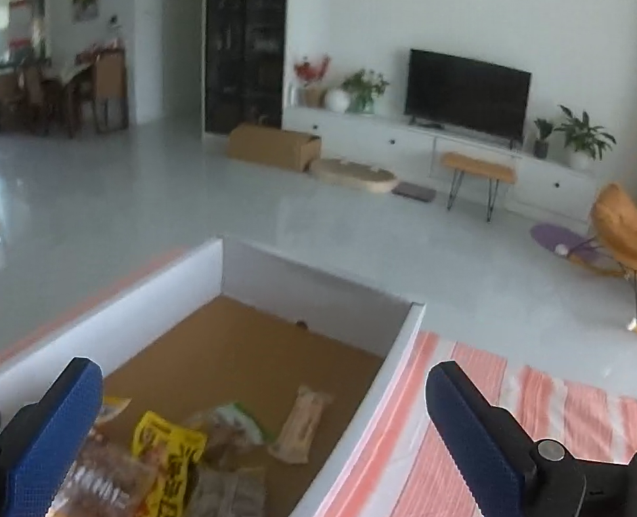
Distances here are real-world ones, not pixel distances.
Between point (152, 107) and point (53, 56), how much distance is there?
1.663 meters

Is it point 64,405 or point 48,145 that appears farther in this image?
point 48,145

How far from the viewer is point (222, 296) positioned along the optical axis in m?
0.580

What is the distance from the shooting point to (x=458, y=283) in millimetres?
1743

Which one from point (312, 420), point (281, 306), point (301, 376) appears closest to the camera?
point (312, 420)

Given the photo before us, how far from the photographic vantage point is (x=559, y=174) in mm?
2143

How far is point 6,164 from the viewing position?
2.506m

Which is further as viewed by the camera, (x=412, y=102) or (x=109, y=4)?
(x=109, y=4)

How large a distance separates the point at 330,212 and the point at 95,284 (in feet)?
4.289

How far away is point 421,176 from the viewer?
253.8 cm

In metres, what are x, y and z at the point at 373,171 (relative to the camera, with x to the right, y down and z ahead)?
(0.376, -0.573, 2.648)

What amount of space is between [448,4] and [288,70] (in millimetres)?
1242

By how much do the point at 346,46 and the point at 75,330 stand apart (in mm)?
2673

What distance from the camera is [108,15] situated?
3003 mm

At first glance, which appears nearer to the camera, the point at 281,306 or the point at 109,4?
the point at 281,306

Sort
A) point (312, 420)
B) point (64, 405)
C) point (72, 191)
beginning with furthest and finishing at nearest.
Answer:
point (72, 191), point (312, 420), point (64, 405)

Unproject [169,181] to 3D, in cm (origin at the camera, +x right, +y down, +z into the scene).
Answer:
(-95.6, -50.1, 246.4)

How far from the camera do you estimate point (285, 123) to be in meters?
2.832

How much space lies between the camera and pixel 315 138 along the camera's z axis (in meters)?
2.691

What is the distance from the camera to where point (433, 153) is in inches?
96.69

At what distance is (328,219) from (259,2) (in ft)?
5.906

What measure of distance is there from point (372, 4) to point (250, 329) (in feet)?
8.465

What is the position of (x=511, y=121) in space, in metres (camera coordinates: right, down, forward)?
(1.247, -0.846, 2.268)
